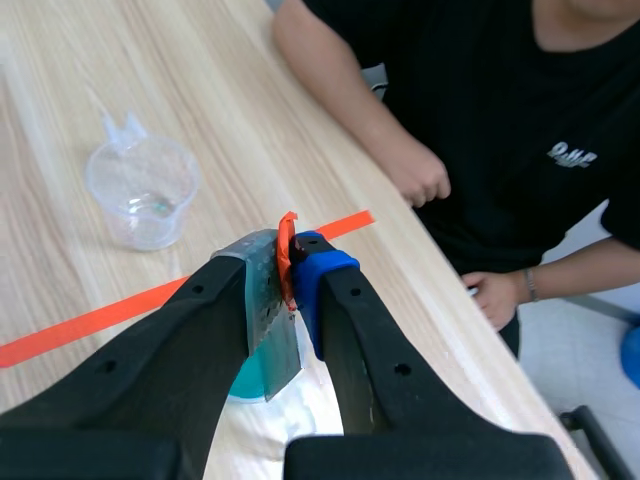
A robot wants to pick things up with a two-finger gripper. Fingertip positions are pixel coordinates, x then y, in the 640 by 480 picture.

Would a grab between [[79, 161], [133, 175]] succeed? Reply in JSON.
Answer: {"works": true}

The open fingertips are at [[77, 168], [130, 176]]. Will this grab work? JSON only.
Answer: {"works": true}

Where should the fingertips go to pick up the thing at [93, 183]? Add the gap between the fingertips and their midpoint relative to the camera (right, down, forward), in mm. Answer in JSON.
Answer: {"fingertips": [[178, 181], [206, 180]], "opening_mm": 28, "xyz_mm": [-137, -59, 402]}

